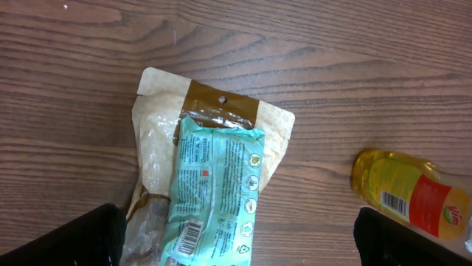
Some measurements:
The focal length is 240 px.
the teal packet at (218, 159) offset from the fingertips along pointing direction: 10.0 centimetres
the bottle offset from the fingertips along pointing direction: 11.0 centimetres
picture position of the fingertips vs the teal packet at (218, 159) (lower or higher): lower
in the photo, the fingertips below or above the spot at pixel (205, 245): above
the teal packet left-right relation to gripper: left
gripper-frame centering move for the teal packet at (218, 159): 1.4 centimetres left, 3.6 centimetres down
